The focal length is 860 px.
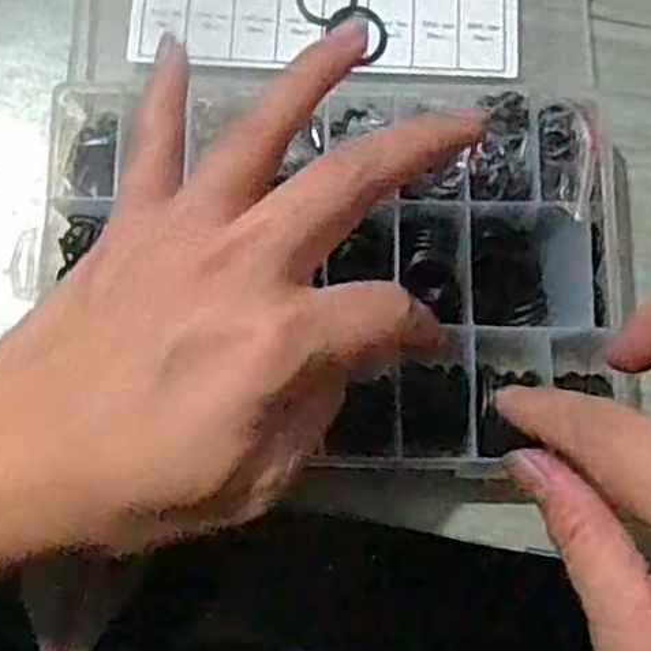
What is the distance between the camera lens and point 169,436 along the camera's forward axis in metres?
0.202

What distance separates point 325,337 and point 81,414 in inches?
2.41

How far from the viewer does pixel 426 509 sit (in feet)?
0.995

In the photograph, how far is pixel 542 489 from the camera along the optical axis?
0.242 m

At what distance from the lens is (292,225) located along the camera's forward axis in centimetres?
21.5

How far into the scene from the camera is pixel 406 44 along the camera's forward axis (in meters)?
0.330

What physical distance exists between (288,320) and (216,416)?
0.094ft

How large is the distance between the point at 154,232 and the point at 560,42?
19.6 cm

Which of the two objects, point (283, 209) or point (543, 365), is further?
point (543, 365)

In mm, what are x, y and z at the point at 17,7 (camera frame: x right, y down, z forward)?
(-122, -126, 334)

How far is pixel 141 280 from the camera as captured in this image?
21.4 cm

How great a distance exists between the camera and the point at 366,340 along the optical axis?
0.725ft

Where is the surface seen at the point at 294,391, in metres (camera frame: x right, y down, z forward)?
(-0.008, 0.016, 0.212)

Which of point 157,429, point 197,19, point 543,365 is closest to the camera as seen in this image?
point 157,429

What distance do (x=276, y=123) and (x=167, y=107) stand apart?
0.033 meters

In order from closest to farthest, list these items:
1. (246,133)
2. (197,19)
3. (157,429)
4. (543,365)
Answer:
(157,429), (246,133), (543,365), (197,19)

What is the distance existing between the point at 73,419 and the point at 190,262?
0.047 metres

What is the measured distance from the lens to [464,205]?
0.289 meters

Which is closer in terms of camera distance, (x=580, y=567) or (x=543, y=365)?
(x=580, y=567)

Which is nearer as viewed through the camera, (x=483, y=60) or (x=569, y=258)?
(x=569, y=258)

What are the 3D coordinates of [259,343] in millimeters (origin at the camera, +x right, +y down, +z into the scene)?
(-15, 4, 203)

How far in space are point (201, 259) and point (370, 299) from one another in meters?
0.045

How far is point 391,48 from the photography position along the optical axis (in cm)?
32.9
